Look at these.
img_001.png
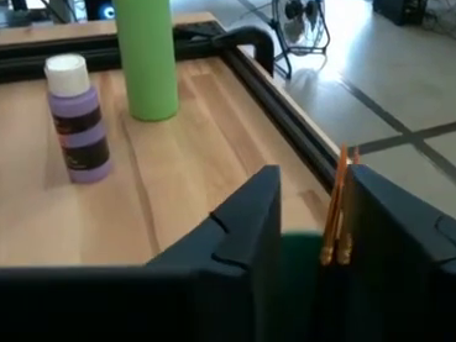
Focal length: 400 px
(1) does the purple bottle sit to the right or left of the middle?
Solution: left
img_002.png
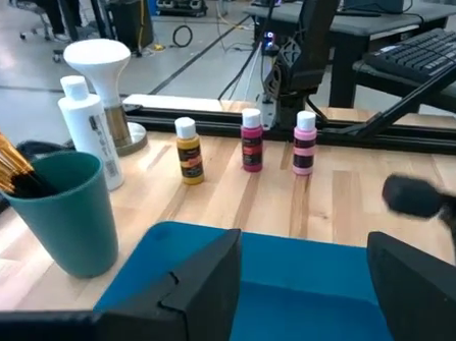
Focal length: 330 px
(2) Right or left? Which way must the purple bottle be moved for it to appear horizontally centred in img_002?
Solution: left
